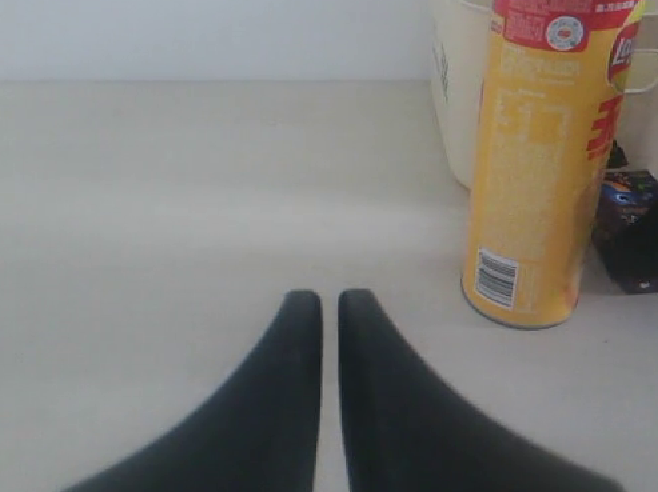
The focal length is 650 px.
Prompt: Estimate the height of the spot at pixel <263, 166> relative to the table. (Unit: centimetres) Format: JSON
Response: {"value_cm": 0.0}

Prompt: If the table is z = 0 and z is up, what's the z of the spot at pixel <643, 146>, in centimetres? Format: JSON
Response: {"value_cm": 4.8}

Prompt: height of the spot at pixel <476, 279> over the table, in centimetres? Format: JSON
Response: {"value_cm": 2.4}

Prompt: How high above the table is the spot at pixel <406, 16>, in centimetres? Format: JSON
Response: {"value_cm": 6.6}

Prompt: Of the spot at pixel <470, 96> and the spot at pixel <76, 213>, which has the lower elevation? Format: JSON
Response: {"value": "spot at pixel <76, 213>"}

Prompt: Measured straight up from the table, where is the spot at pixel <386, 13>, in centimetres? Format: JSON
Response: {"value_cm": 6.9}

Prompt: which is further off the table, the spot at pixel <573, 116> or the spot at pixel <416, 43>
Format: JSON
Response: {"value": "spot at pixel <573, 116>"}

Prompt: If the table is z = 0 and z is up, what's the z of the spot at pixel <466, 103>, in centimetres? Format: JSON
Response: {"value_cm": 7.2}

